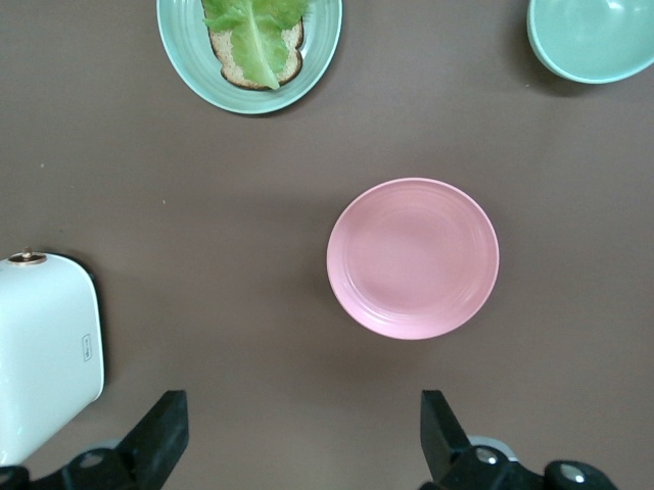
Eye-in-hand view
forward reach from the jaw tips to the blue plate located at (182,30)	0.296 metres
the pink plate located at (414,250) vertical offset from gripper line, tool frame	Up 0.033 metres
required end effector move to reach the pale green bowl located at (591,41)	Right 0.266 metres, up 0.246 metres, forward 0.244 metres
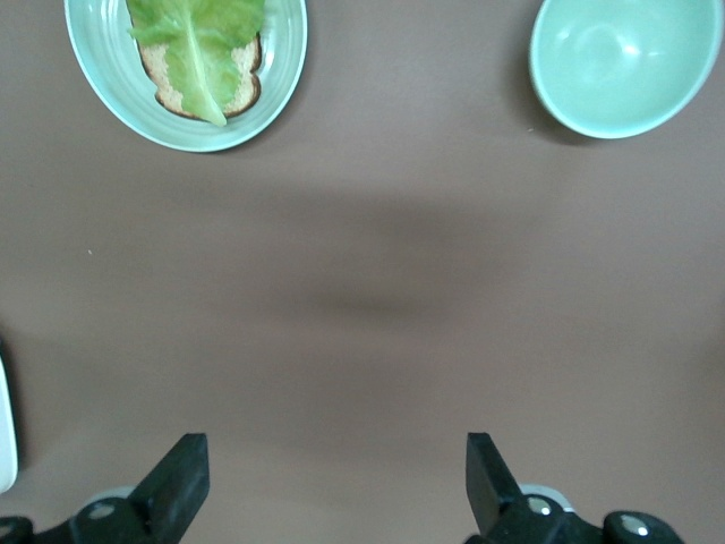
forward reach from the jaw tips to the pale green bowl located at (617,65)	0.211 metres
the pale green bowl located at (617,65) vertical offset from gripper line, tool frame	Up 0.218 metres
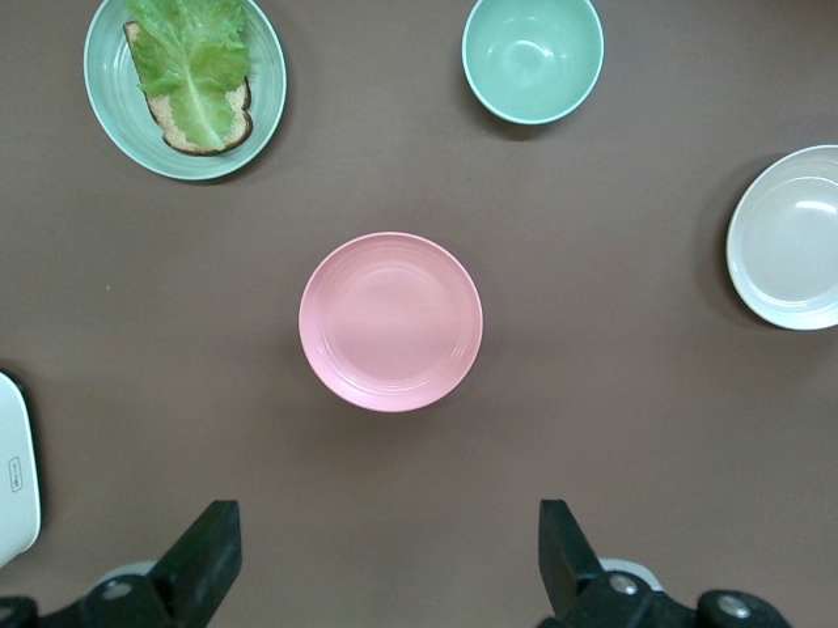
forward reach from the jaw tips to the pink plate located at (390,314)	0.410 metres
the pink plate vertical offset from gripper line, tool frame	Up 0.032 metres
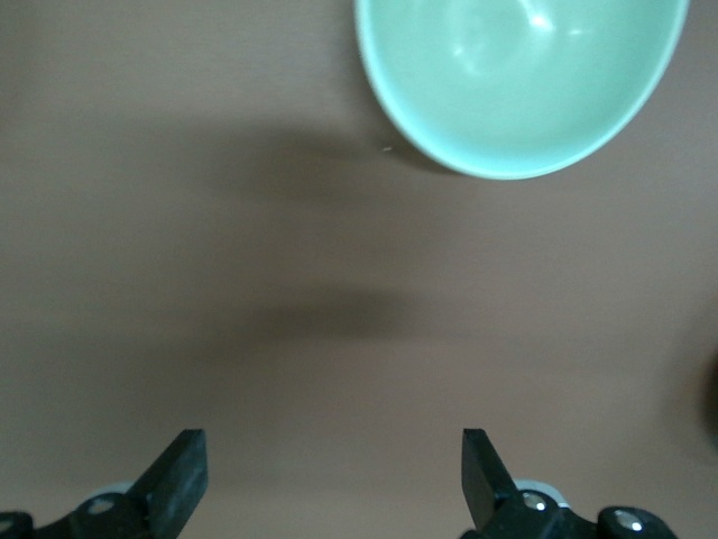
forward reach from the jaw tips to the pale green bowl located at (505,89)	0.063 metres
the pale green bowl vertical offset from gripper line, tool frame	Up 0.149 metres
